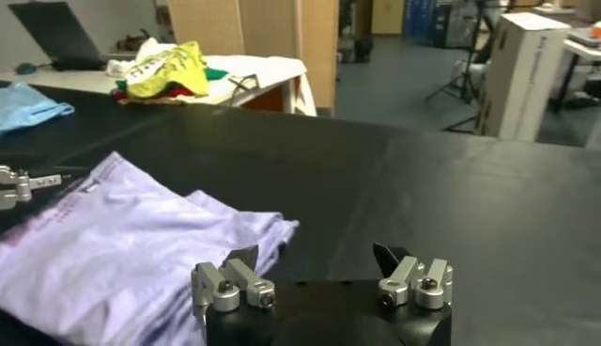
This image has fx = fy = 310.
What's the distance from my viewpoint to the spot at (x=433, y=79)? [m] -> 3.77 m, roughly.
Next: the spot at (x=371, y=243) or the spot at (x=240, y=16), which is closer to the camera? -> The spot at (x=371, y=243) is nearer.
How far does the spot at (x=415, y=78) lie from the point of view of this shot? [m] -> Looks like 3.86 m.
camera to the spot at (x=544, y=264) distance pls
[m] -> Looks like 0.29 m.
